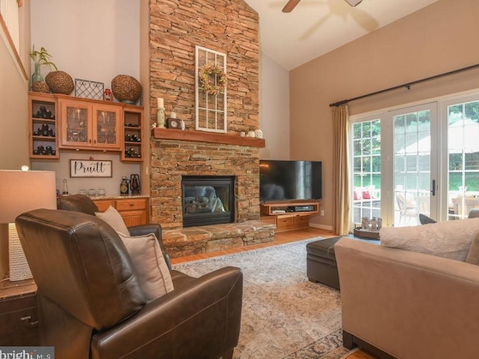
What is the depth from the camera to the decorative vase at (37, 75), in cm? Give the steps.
Opposite edges: (37, 62), (32, 86)
Actual span across the line of sight ≈ 33.3 cm
Span in the image = √((37 − 32)² + (86 − 62)²) = 25 px
Focal length ≈ 270 px
Distance = focal length × actual span ÷ span in the image = 270 × 33.3 ÷ 25 = 359.6 cm
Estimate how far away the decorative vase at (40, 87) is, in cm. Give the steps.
Opposite edges: (31, 87), (49, 89)
Actual span across the line of sight ≈ 25.2 cm
Span in the image = √((49 − 31)² + (89 − 87)²) = 18 px
Distance = focal length × actual span ÷ span in the image = 270 × 25.2 ÷ 18 = 378.0 cm
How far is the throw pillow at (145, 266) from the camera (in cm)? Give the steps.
Opposite edges: (121, 233), (150, 301)
Actual span across the line of sight ≈ 34.4 cm
Span in the image = √((150 − 121)² + (301 − 233)²) = 74 px
Distance = focal length × actual span ÷ span in the image = 270 × 34.4 ÷ 74 = 125.5 cm
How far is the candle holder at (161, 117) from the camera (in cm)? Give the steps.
Opposite edges: (160, 107), (160, 128)
Actual span across the line of sight ≈ 29.8 cm
Span in the image = 128 − 107 = 21 px
Distance = focal length × actual span ÷ span in the image = 270 × 29.8 ÷ 21 = 383.1 cm
